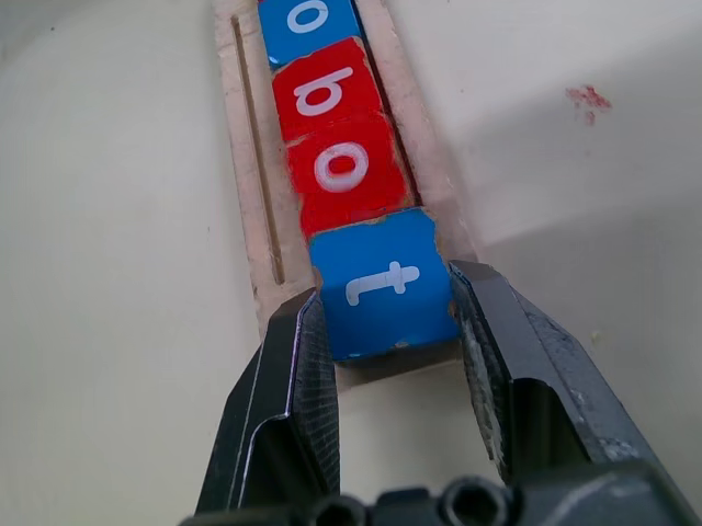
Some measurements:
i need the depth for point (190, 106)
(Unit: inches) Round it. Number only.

6

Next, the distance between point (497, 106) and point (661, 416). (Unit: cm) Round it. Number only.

9

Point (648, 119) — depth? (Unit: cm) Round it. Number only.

12

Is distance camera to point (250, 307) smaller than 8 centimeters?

no

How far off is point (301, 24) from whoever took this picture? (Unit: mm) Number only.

135

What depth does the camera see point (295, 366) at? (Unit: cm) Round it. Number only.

7

